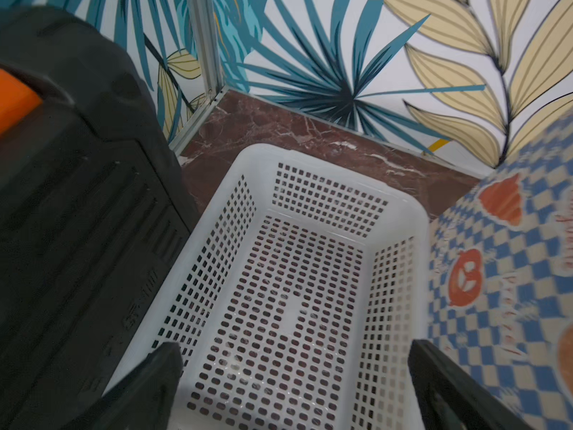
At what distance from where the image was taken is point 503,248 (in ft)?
0.610

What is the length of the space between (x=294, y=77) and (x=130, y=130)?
0.434 metres

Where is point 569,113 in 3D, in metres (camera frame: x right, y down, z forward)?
(0.216, -0.073, 0.176)

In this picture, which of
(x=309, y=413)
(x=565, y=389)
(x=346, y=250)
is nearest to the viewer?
(x=565, y=389)

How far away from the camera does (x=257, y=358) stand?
30.8 cm

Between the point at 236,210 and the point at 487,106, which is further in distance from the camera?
the point at 487,106

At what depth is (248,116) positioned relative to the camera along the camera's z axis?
0.509 m

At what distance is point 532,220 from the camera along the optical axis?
16.9 centimetres

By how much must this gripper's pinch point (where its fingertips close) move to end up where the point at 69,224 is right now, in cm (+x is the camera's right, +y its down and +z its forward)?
(-11.4, -4.6, 3.1)

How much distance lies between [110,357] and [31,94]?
178 mm

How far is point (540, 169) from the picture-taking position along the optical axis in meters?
0.179

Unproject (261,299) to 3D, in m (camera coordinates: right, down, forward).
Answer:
(-0.034, 0.111, 0.343)

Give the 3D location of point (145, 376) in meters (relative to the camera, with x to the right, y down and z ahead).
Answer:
(-0.043, 0.046, 0.076)

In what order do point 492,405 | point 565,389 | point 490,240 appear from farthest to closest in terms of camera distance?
point 490,240 > point 565,389 > point 492,405

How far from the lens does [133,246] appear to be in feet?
0.590

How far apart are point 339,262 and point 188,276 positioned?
225mm

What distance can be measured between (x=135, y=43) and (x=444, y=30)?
18.55 inches

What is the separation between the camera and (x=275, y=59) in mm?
487

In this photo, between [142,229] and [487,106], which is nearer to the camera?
[142,229]

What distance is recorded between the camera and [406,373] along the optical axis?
242 millimetres

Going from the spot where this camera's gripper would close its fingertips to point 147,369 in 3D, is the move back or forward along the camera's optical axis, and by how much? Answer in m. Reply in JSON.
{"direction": "back", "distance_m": 0.018}

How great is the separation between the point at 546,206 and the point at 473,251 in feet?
0.223

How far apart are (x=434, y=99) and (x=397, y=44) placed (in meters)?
0.123

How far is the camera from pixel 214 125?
487 millimetres

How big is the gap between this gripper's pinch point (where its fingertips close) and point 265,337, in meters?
0.249

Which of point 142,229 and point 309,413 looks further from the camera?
point 309,413

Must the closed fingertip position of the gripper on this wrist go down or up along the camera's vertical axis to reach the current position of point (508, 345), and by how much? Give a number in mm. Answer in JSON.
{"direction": "down", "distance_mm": 32}
